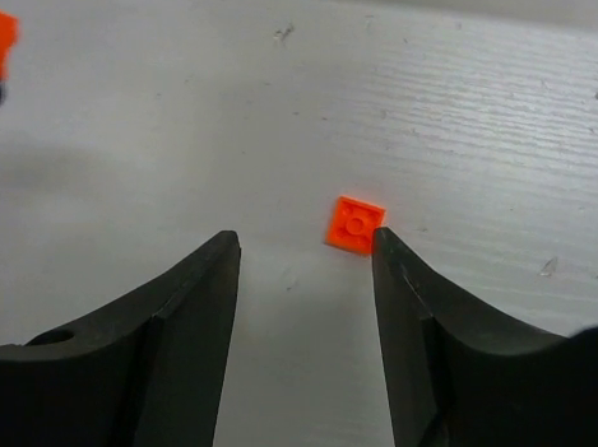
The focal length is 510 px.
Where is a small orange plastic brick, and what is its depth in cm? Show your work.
Pixel: (355, 219)
Edges: (346, 250), (362, 203)
Size in the image = √((362 - 346)² + (250 - 203)²) = 50 px
Actual size ≈ 1.7 cm
Depth = focal length · actual size / size in the image = 510 · 1.7 / 50 = 17.3 cm
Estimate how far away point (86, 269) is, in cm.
17.8
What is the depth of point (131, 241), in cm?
17.7
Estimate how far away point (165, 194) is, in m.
0.178
